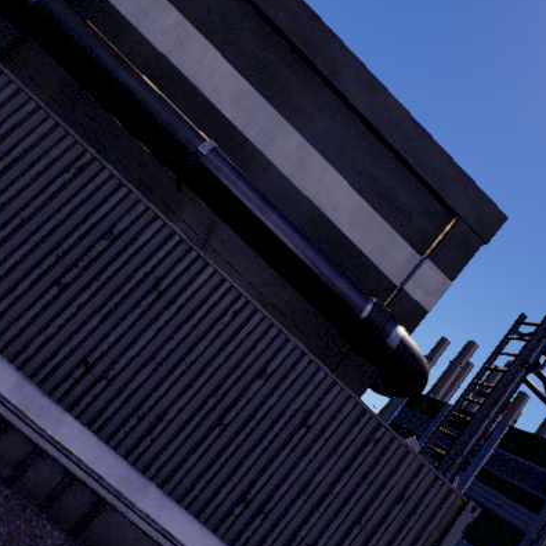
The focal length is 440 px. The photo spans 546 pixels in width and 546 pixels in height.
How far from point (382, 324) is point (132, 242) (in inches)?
231

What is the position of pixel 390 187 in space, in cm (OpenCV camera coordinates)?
(302, -220, 1136)

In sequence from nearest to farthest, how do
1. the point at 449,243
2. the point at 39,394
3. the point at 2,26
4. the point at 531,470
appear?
the point at 39,394, the point at 2,26, the point at 449,243, the point at 531,470

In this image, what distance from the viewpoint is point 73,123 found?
9802mm

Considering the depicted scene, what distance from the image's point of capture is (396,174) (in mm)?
11420

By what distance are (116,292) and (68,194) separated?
128cm

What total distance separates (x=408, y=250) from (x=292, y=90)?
16.3 ft

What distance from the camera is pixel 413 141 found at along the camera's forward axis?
445 inches

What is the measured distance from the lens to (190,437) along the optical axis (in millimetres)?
5317

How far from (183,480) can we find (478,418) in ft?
23.6

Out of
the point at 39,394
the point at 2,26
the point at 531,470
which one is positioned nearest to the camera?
the point at 39,394

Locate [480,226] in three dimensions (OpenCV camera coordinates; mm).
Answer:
(5419, -1231, 11559)

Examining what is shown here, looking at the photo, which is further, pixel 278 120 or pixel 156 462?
pixel 278 120

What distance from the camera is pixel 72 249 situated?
5.18m

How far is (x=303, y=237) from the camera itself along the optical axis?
9.33 m

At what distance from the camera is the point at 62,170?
5.21 metres

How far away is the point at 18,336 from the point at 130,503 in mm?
2256

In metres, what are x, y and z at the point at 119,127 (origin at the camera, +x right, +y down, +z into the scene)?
(-3.46, -3.27, 10.01)

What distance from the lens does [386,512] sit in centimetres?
577

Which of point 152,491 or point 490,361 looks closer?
point 152,491

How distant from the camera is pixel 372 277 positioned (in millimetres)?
11081

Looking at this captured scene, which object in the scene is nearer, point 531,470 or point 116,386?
point 116,386

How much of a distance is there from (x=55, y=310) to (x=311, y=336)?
660 centimetres
